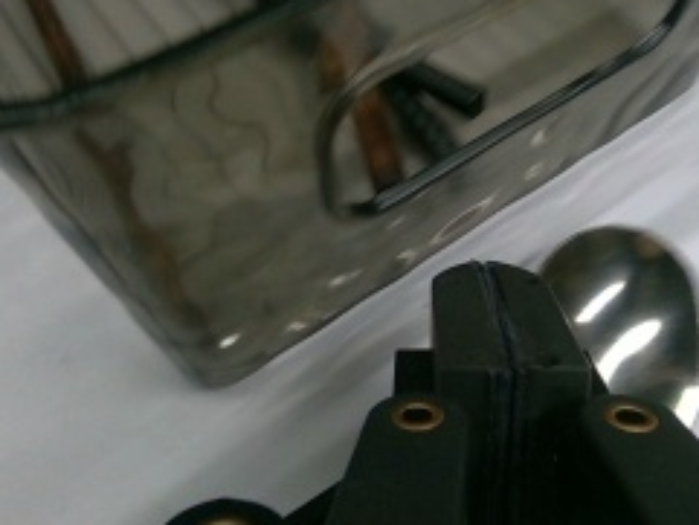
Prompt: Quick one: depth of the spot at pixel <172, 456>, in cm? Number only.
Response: 12.4

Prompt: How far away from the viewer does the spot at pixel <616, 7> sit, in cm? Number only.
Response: 17.8

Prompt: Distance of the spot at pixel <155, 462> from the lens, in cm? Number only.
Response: 12.4

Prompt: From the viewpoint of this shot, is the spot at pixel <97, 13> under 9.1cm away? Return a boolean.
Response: False

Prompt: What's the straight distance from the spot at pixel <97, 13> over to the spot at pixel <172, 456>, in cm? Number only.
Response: 13.2

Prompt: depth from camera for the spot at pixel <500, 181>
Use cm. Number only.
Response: 12.9

